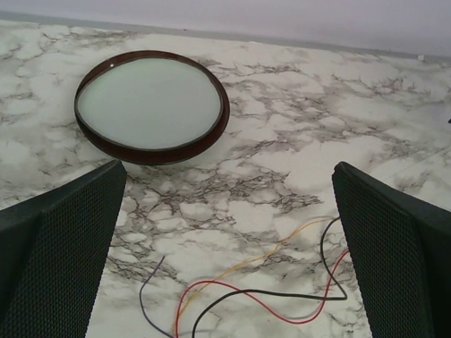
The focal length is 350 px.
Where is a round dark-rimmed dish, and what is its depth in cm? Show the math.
Position in the image: (142, 156)
Endpoints: (74, 107), (229, 107)
Span in the image = 229 - 74 = 155 px
Real span ≈ 20.1 cm
Distance = focal length * real span / span in the image = 350 * 20.1 / 155 = 45.4 cm
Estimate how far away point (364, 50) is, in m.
0.715
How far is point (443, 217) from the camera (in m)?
0.087
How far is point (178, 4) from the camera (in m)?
0.617
